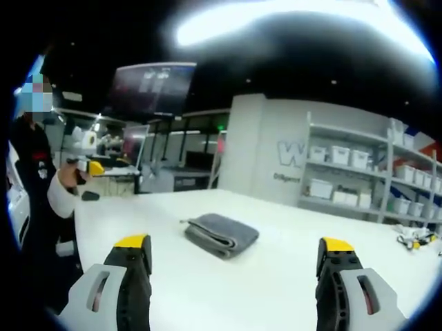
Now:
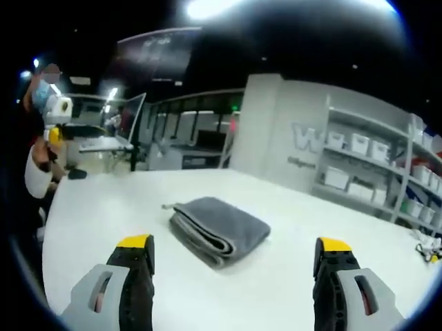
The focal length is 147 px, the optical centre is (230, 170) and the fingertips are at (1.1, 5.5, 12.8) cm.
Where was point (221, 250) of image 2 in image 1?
[227, 245]
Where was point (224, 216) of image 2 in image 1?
[225, 225]
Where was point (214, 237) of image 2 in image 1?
[221, 238]
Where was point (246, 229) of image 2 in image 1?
[241, 232]
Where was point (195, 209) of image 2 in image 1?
[204, 222]
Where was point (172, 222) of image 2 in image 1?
[187, 232]
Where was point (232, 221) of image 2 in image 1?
[231, 228]
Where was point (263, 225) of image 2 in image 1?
[253, 230]
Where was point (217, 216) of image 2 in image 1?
[221, 225]
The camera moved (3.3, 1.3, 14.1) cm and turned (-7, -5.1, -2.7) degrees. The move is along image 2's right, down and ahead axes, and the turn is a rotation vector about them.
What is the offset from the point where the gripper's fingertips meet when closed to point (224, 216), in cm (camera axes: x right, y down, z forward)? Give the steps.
Same point in image 1: (225, 225)
Lens distortion: small
Without the rotation = (225, 225) rotated by (7, 5.1, 2.7) degrees = (236, 205)
Shift in x = 236 − 224 = 12 px
Pixels from centre = 236 − 230 = 6 px
Depth = (focal length × move right − pixels from centre × move ahead) / shift = (147 × 3.3 − 6 × 14.1) / 12 = (485.1 − 84.6) / 12 = 400.5 / 12 = 33.4 cm
Right of the camera ≈ -1.4 cm
Down from the camera ≈ 10.7 cm
From the fingertips = (right, down, depth) − fingertips = (-1.4, 10.7, 33.4) − (1.1, 5.5, 12.8) = (-2.5, 5.2, 20.6) cm
Is that point where the fingertips would close? no
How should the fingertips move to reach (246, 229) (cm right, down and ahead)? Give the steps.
Same point in image 1: (241, 232)
Lens distortion: too large to triangulate
Depth by eye ≈ 31.2 cm
Right of the camera ≈ 3.7 cm
Down from the camera ≈ 13.2 cm
From the fingertips = (right, down, depth) − fingertips = (3.7, 13.2, 31.2) − (1.1, 5.5, 12.8) = (2.6, 7.7, 18.4) cm
Is that point where the fingertips would close? no
